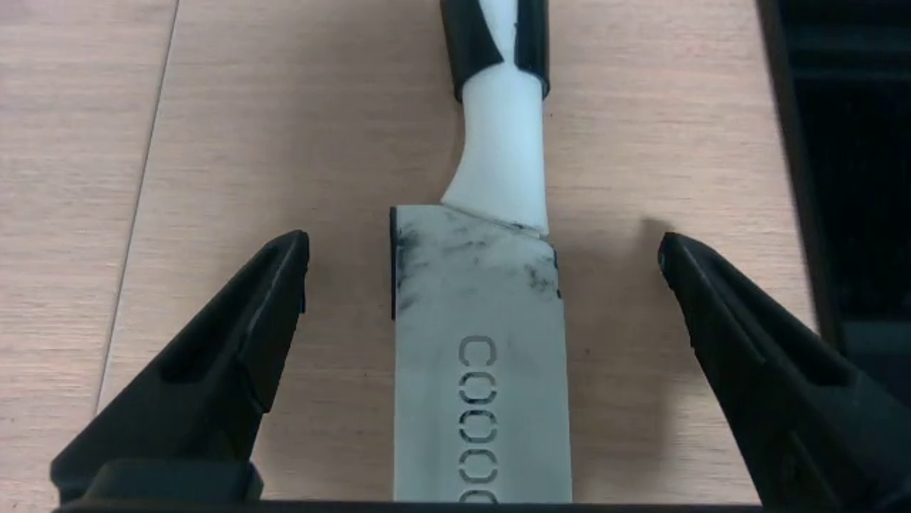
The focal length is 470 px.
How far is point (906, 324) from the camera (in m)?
0.139
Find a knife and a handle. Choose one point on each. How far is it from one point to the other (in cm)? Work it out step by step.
Knife: at (481, 408), depth ~ 11.4 cm
Handle: at (494, 29), depth ~ 14.7 cm
Difference in the image plane ~ 10.9 cm
Depth difference = 14.7 - 11.4 = 3.3 cm
Distance = sqrt(difference in the image plane**2 + depth difference**2) = sqrt(10.9**2 + 3.3**2) = 11.4 cm
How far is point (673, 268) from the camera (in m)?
0.121
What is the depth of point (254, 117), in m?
0.165
